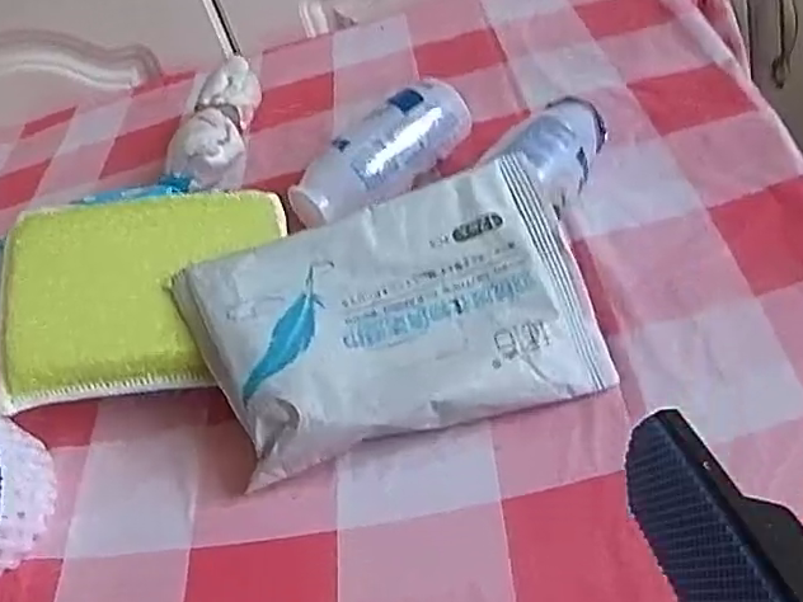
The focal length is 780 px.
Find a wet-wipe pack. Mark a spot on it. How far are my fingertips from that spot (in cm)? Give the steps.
Where the fingertips would meet: at (317, 420), depth ≈ 12.9 cm
Wet-wipe pack: at (445, 302), depth ≈ 27.1 cm
Ahead = object depth - fingertip depth = 27.1 - 12.9 = 14.2 cm
Right of the fingertips ≈ 4.6 cm
Down from the fingertips ≈ -0.2 cm
Straight-line distance = sqrt(ahead^2 + right^2 + down^2) = sqrt(14.2^2 + 4.6^2 + (-0.2)^2) = 14.9 cm
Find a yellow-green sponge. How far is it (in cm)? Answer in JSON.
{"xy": [84, 315], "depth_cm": 30.2}
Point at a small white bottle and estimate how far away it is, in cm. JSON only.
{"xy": [558, 142], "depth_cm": 31.1}
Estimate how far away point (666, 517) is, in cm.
9.6
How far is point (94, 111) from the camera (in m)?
0.608
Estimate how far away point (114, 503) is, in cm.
28.5
